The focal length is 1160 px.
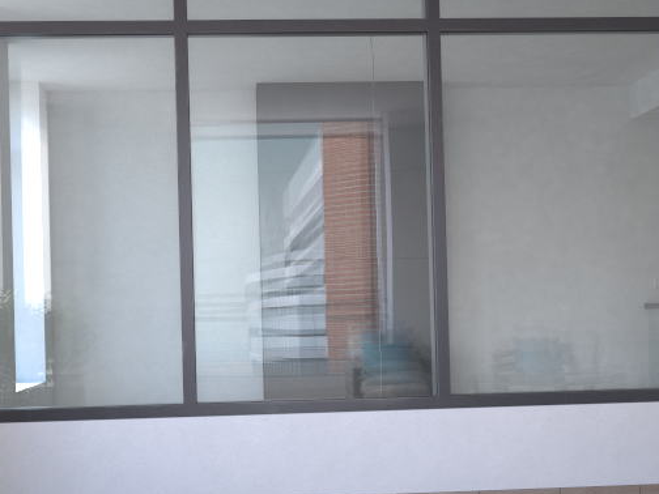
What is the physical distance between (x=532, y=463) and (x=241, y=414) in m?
1.44

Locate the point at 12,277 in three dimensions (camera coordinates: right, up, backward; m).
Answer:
(-1.51, -0.15, -5.51)

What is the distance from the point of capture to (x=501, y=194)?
5748 mm

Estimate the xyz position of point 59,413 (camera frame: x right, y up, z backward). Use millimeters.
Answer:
(-1283, -792, -5460)

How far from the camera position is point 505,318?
5705 millimetres

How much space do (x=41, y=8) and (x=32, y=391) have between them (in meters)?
1.84

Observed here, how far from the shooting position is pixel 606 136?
5815mm

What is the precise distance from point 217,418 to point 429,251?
1312 millimetres

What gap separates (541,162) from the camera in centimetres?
578

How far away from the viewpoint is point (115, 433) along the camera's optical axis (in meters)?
5.44

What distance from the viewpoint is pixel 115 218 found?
5573 millimetres

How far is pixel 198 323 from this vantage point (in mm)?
5573

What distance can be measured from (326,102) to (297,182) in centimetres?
42

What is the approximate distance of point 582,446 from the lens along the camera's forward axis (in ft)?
18.5

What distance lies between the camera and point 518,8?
5.82 metres

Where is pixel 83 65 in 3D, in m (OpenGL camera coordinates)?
(-1.18, 0.87, -5.61)

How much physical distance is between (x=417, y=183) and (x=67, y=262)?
1.74m

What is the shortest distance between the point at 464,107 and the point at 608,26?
83cm
